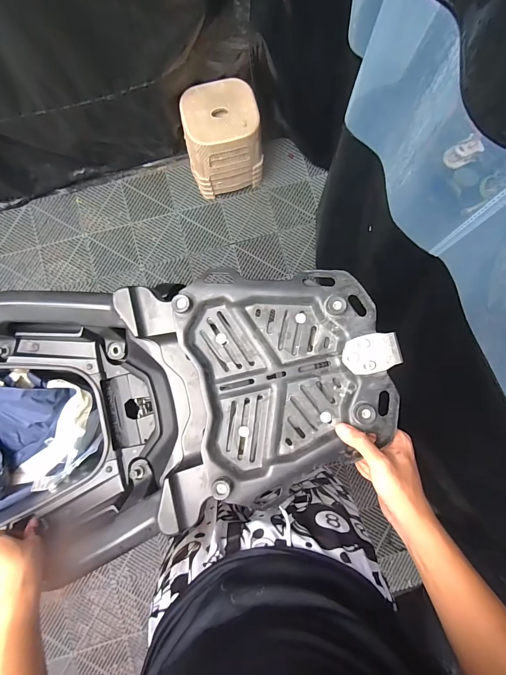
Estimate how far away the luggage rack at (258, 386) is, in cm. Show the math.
Edge pixels: (173, 404), (402, 356)
True size ≈ 29.7 cm
Size in the image = √((402 - 173)² + (404 - 356)²) = 234 px
Focal length ≈ 330 px
Depth = focal length × true size / size in the image = 330 × 29.7 / 234 = 41.9 cm
